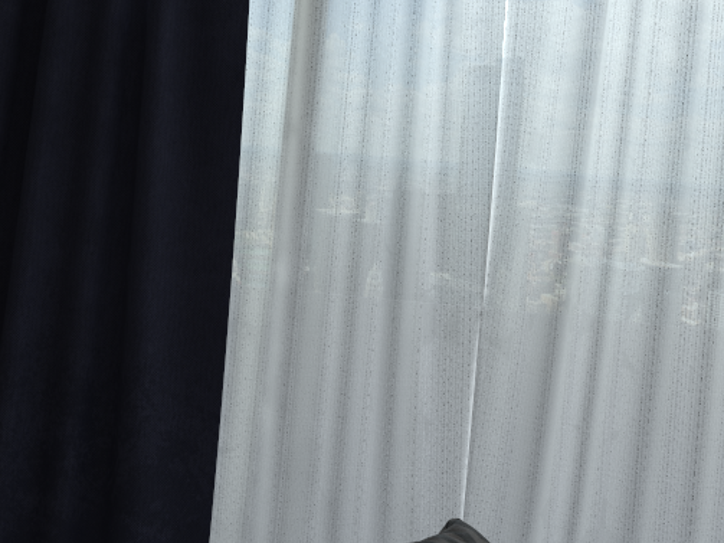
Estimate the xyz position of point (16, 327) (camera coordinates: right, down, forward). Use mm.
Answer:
(-823, 134, 2980)

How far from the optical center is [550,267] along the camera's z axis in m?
3.03

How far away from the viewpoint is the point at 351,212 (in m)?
3.07

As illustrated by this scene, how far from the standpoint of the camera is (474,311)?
3057mm

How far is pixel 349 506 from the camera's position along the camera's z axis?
3.07m

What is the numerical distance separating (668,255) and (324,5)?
1.00 m

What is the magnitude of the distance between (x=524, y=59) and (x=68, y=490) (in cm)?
150

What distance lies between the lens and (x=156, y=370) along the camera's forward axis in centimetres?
301

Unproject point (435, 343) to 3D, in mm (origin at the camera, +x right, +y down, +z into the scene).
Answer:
(173, 171, 3060)

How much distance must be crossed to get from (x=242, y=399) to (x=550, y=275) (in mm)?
793

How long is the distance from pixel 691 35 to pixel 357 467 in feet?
4.21

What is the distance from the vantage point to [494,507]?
3.08 metres

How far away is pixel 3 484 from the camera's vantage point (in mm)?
2984

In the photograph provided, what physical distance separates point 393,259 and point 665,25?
0.85m

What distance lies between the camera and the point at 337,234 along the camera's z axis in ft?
10.2

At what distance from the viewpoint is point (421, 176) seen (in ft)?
10.1

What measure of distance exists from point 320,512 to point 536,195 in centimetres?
92

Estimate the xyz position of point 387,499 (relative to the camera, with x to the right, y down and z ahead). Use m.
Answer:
(0.06, 0.53, 3.02)
